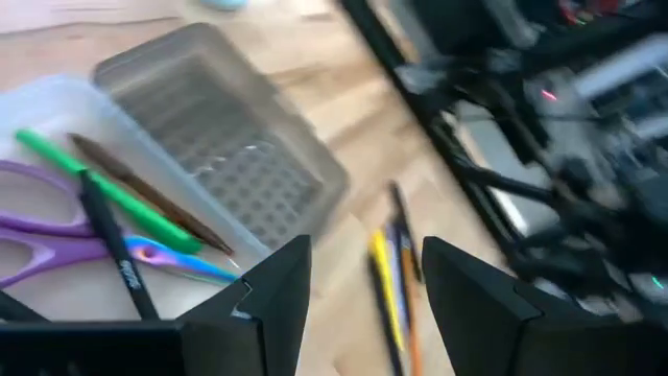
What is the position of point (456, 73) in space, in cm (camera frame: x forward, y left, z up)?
(55.1, -19.6, 19.4)

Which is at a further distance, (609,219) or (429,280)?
(609,219)

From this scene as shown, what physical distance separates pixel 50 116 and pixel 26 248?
0.093 meters

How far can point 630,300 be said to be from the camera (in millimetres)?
258

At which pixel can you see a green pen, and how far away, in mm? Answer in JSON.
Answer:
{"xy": [104, 188], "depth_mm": 235}

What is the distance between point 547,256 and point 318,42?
413 mm

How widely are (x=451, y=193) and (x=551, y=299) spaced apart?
0.564 m

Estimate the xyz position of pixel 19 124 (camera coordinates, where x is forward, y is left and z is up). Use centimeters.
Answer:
(22.1, 20.9, 4.5)

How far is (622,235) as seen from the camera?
0.911 ft

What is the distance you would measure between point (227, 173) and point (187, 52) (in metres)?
0.129

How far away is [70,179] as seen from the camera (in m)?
0.228

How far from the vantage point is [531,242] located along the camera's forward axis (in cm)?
31.7

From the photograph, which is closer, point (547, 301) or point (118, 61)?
point (547, 301)

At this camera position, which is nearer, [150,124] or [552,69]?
[150,124]

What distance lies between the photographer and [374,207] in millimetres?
440

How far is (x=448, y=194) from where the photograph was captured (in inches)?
23.51

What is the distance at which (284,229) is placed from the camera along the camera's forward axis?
1.046 ft

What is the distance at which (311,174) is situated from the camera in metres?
0.368
